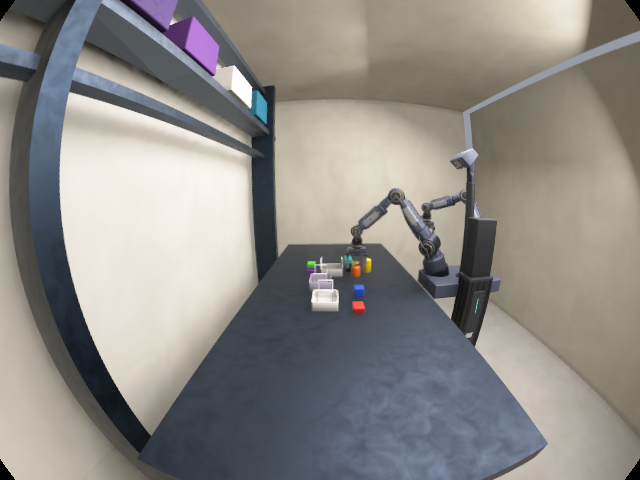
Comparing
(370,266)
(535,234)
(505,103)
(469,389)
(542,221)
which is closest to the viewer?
(469,389)

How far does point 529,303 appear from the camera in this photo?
1767 millimetres

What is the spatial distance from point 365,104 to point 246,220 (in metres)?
2.176

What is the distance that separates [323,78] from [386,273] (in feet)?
6.950

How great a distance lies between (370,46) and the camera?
1.460 m

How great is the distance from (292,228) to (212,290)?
1.784 metres

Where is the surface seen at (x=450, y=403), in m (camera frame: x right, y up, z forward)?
(0.346, -0.433, 0.444)

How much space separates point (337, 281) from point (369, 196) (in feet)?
6.243

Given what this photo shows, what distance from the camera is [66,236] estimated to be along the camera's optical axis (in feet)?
1.345

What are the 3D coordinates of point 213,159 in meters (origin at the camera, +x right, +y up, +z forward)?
(-0.737, 0.557, 1.437)

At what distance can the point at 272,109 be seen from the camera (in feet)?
6.614

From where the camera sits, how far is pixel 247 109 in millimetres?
1564

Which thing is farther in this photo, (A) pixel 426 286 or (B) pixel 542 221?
(B) pixel 542 221

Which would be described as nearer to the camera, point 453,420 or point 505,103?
point 453,420

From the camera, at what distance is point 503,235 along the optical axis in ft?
7.603

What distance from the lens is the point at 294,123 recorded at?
2.834 m

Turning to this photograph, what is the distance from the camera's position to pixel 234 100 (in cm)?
120.1

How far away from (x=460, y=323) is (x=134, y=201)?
1.646 meters

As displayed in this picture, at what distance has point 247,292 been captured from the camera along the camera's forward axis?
7.040 feet

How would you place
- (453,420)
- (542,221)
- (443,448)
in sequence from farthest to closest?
1. (542,221)
2. (453,420)
3. (443,448)

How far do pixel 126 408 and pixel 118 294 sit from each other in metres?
0.452

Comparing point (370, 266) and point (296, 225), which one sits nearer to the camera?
point (370, 266)

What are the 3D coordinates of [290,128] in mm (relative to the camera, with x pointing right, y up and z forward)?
(-392, 1482, 2850)
